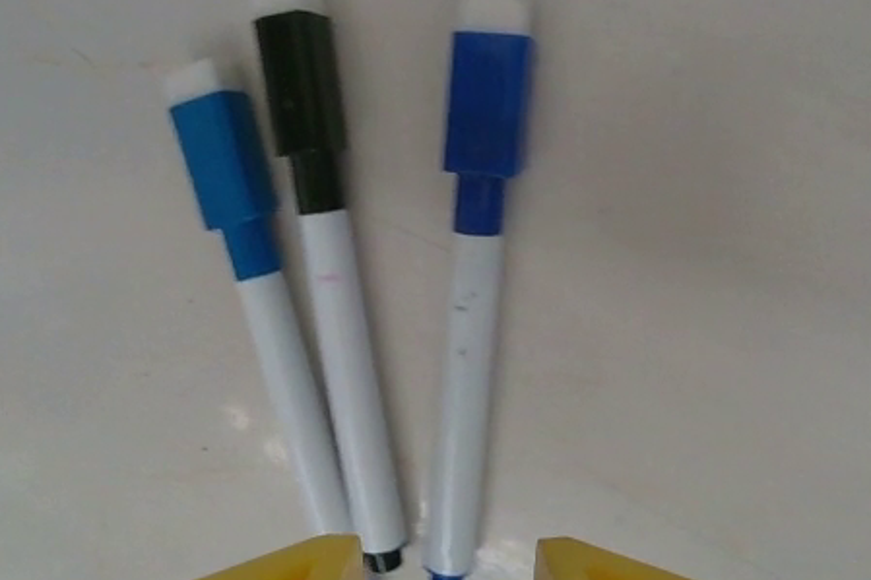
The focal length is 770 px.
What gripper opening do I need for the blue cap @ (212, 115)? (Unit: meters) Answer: 0.014 meters.
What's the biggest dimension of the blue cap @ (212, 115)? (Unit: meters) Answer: 0.040 meters.
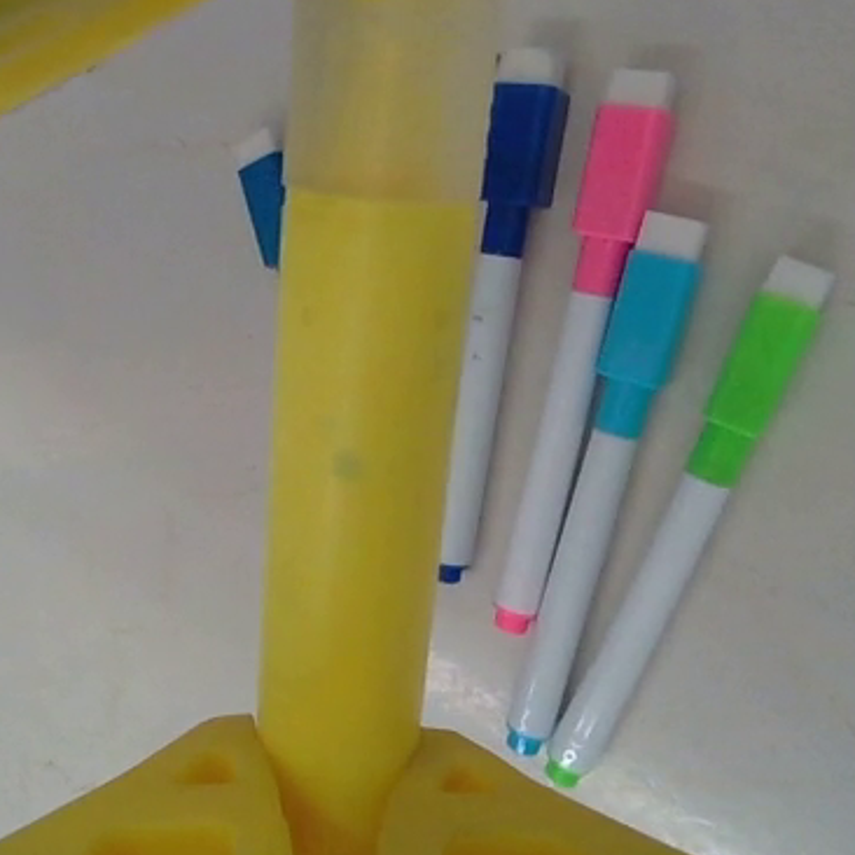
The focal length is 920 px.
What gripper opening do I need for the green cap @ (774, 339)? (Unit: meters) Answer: 0.011 meters.
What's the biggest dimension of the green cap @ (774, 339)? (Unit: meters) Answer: 0.041 meters.
